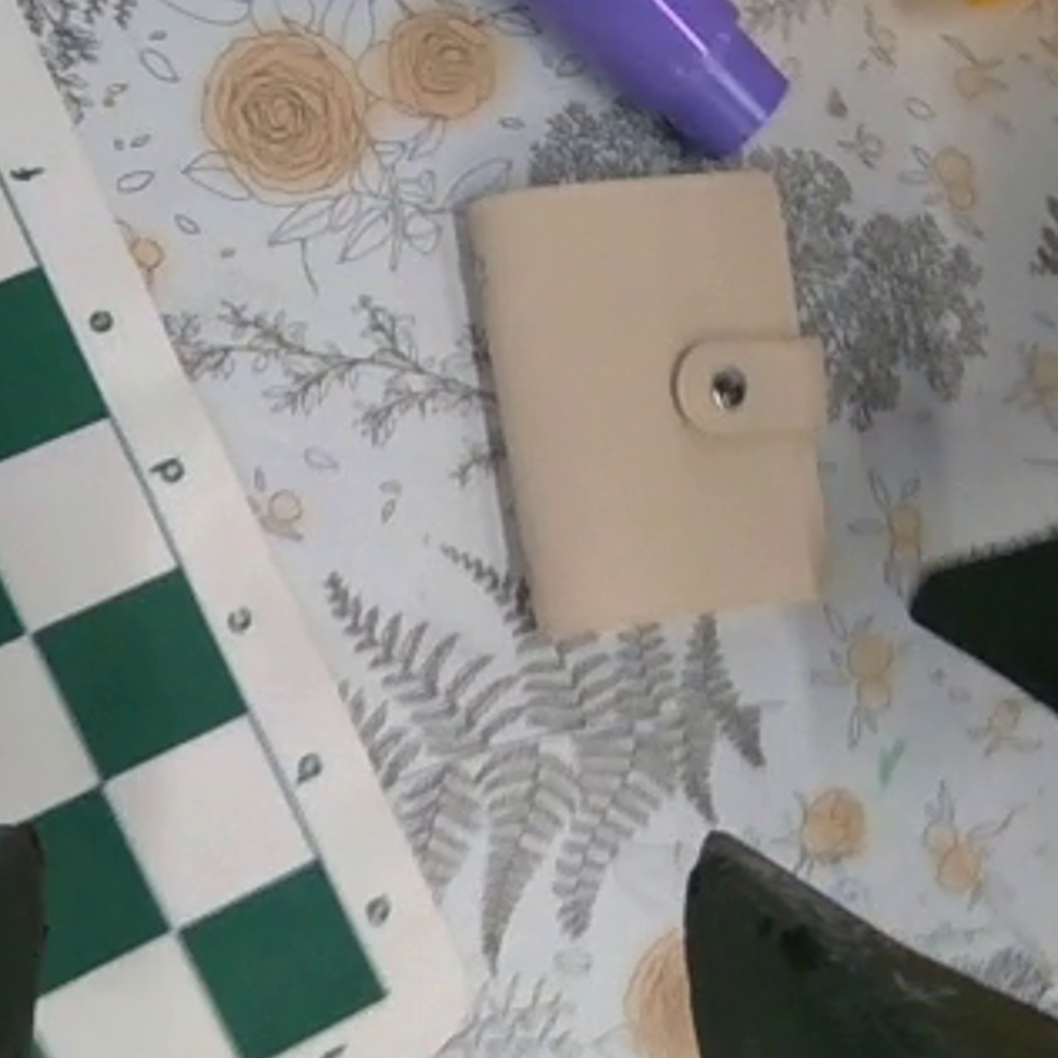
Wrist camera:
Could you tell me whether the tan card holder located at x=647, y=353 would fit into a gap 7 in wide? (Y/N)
Y
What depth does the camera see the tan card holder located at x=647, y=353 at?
Roughly 13.2 in from the viewpoint.
